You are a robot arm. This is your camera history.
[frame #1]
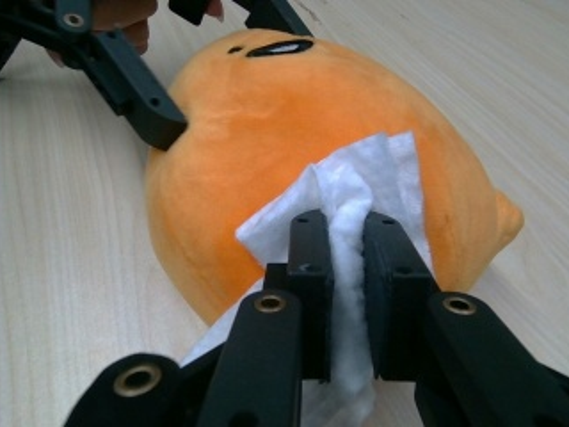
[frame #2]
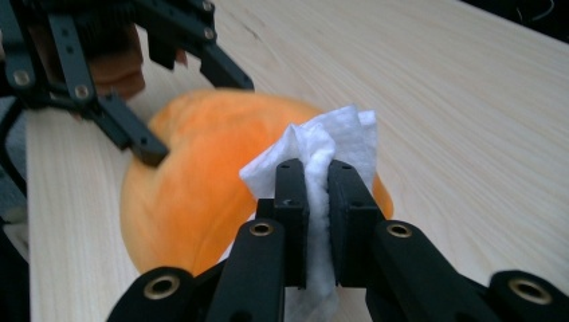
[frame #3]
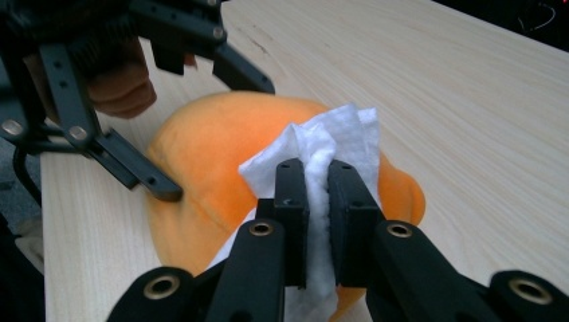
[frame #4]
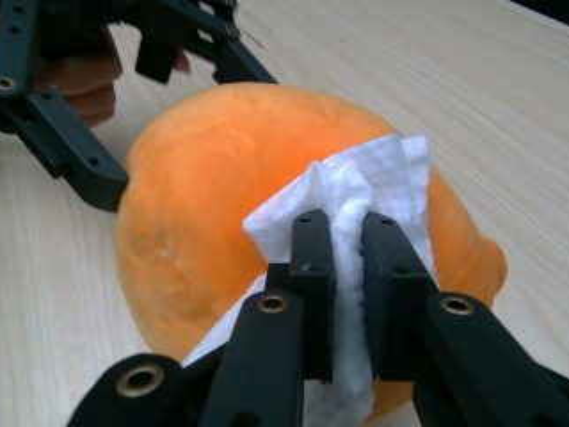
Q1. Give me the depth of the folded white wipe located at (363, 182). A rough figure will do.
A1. 109 mm

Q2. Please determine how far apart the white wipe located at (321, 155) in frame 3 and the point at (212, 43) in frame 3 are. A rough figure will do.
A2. 96 mm

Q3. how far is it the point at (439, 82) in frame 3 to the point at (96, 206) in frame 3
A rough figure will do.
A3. 365 mm

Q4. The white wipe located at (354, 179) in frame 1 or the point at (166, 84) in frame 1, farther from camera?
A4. The point at (166, 84) in frame 1

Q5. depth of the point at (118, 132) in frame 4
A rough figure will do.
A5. 304 mm

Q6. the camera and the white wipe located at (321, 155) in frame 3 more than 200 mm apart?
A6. No

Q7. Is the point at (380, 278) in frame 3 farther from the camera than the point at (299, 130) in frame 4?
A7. No

